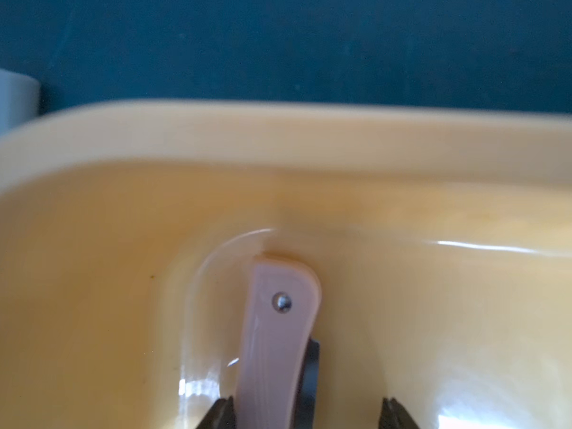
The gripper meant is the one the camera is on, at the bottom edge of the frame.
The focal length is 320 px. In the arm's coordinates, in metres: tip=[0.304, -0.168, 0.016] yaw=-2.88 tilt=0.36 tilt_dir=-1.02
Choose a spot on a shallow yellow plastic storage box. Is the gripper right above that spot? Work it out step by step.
Shallow yellow plastic storage box: pixel (538, 260)
Going straight down, the gripper lands at: (311, 422)
Gap right in the image ≈ 0.060 m
Gap up in the image ≈ 0.047 m
Image right, in the arm's axes = (cos(yaw), sin(yaw)) = (cos(-2.88), sin(-2.88)) = (-0.966, -0.259)
Image up, in the arm's axes = (-sin(yaw), cos(yaw)) = (0.259, -0.966)
Move = gap right × image right + gap up × image up = 0.060 × (-0.966, -0.259) + 0.047 × (0.259, -0.966) = (-0.046, -0.061) m
Goal = tip + move = (0.304, -0.168) + (-0.046, -0.061) = (0.258, -0.229) m
Length of the move = √((-0.046)² + (-0.061)²) = 0.076 m
Lined up (within 0.02 m)? 0.076 ≥ 0.02, so no
